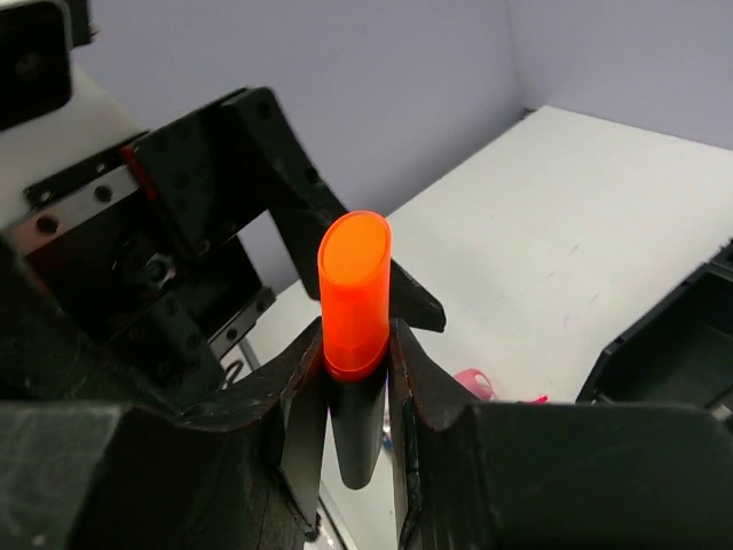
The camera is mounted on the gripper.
Operator: how wide the orange cap located at (355, 252) is in centimeters? Leave out the unit.
Robot: 1.7
Operator: Give me the longest visible dimension of the orange cap located at (355, 252). Report lengths in centimeters. Leave out the unit.
Robot: 4.4
